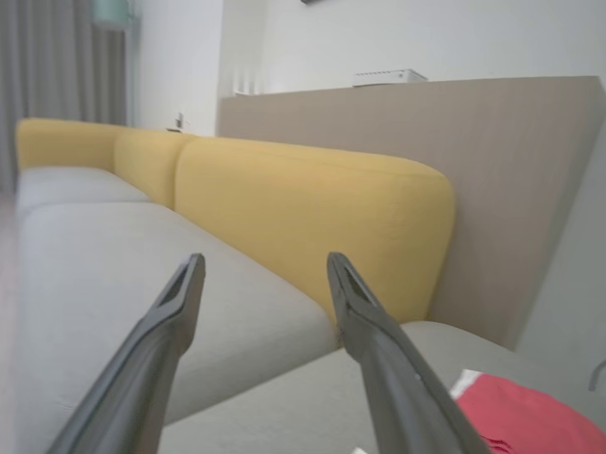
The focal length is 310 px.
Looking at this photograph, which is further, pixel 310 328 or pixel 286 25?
pixel 286 25

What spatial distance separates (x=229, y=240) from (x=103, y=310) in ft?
1.918

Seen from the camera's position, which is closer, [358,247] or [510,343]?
[358,247]

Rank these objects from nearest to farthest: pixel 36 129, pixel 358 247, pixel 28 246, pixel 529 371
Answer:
pixel 529 371 < pixel 358 247 < pixel 28 246 < pixel 36 129

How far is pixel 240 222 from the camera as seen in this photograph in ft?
3.310

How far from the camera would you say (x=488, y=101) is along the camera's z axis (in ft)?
2.577

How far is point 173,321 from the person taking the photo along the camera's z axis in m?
0.074

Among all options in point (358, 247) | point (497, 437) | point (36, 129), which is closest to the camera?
point (497, 437)

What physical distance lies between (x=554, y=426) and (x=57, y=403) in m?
0.600

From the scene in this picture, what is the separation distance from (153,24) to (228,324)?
106.21 inches

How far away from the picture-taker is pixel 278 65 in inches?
66.49

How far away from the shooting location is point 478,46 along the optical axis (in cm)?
101.4

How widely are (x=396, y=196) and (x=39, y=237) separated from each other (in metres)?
0.967

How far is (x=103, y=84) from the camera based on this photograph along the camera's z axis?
2814mm

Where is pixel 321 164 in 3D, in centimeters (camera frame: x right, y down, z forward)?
(4.6, -16.0, 80.5)

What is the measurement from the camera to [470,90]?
0.811 meters

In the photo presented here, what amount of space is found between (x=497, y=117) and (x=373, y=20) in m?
0.769

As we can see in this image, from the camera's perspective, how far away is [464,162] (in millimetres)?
830

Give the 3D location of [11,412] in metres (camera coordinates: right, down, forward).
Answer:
(-0.691, 0.443, 0.607)

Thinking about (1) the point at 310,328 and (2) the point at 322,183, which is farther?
(2) the point at 322,183

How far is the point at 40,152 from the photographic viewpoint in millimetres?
1964

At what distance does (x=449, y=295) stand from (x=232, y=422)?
2.337 feet

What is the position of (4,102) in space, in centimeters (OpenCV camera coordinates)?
(-254.0, -108.4, 230.3)
